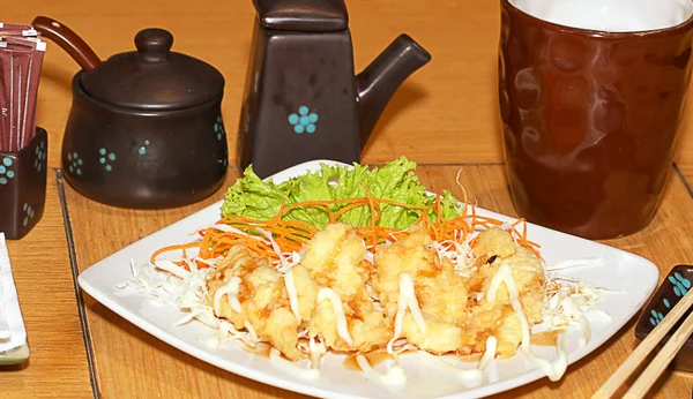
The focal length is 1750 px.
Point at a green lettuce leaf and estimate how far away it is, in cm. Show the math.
Location: (340, 187)
Edge pixels: (226, 196), (453, 196)
Apparent size = 453 − 226 = 227 px
Real size ≈ 11.2 cm
Distance from the camera = focal length × real size ÷ apparent size = 1750 × 11.2 ÷ 227 = 86.3 cm
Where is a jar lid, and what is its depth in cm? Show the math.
Location: (154, 76)
Edge pixels: (82, 75), (223, 77)
Apparent size = √((223 − 82)² + (77 − 75)²) = 141 px
Real size ≈ 7.1 cm
Distance from the camera = focal length × real size ÷ apparent size = 1750 × 7.1 ÷ 141 = 88.1 cm
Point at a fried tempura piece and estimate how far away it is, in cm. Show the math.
Location: (501, 305)
Edge pixels: (501, 356), (509, 234)
Apparent size = √((509 − 501)² + (356 − 234)²) = 122 px
Real size ≈ 5.4 cm
Distance from the camera = focal length × real size ÷ apparent size = 1750 × 5.4 ÷ 122 = 77.5 cm
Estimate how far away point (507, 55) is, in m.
0.874
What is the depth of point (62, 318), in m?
0.805
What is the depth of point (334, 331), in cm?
74.6
